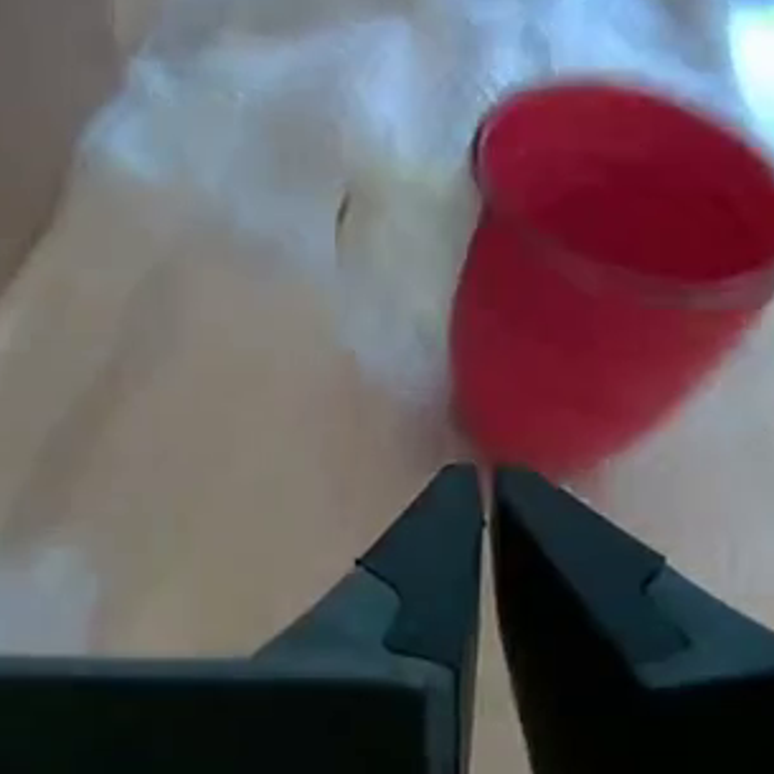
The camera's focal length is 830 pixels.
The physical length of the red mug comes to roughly 10.5 cm.
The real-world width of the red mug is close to 7.5 cm.
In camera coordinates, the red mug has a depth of 24.9 cm.
